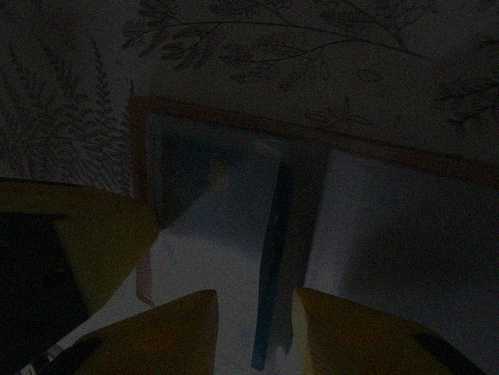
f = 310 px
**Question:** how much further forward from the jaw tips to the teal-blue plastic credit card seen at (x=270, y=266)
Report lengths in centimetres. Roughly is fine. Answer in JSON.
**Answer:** {"value_cm": 2}

